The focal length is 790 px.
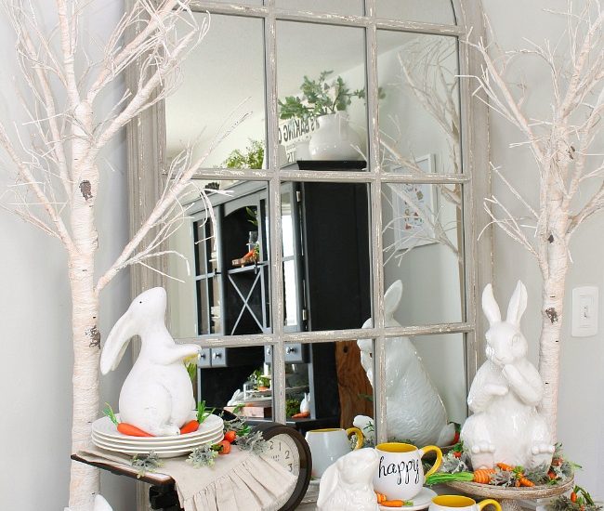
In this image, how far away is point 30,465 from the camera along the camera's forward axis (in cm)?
156

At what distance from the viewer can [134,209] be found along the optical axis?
1662 millimetres

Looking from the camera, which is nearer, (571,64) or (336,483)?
(336,483)

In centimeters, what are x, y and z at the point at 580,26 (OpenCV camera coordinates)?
(64, -53, 182)

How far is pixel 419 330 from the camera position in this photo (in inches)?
74.1

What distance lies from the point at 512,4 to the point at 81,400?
4.64ft

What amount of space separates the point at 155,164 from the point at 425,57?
74 centimetres

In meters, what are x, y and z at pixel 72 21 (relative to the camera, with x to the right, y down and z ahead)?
(-0.40, -0.41, 1.38)

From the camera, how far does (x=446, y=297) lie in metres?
1.94

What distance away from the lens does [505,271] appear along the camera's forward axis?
2.00 meters

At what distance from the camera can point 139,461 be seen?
129 centimetres

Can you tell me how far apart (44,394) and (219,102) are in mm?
712

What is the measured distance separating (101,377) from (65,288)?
0.67ft

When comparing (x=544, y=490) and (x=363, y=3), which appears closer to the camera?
(x=544, y=490)

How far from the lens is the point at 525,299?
1.65 metres

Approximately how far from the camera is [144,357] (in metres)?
1.39

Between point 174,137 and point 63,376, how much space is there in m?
0.55

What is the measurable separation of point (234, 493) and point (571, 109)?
103 cm

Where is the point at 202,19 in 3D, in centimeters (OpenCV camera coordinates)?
(-22, -51, 171)

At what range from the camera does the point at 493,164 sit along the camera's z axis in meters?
2.04
